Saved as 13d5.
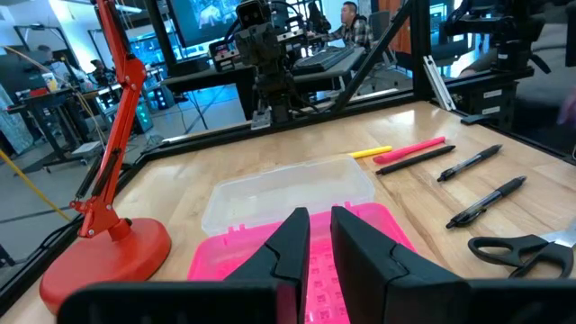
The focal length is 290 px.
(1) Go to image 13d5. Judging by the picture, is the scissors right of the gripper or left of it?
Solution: right
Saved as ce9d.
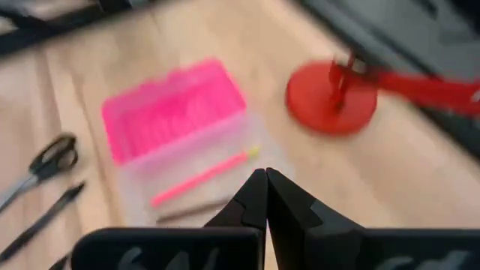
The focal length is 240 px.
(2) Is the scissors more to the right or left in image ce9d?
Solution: left
